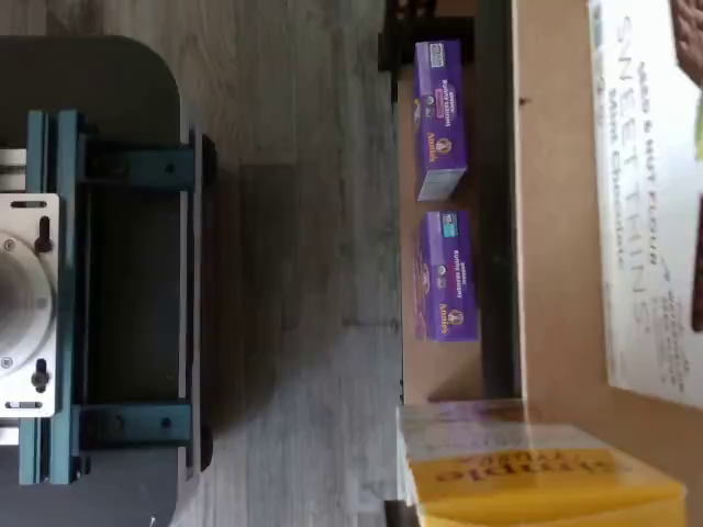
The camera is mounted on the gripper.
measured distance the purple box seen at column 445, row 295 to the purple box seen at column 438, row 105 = 8.0 in.
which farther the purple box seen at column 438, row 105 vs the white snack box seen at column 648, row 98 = The purple box.
